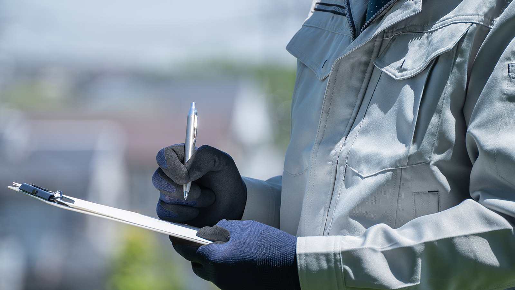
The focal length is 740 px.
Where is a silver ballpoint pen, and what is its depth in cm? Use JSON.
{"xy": [189, 142], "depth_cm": 101.6}
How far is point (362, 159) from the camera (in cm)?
91.0
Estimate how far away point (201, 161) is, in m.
1.032
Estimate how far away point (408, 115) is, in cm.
88.8
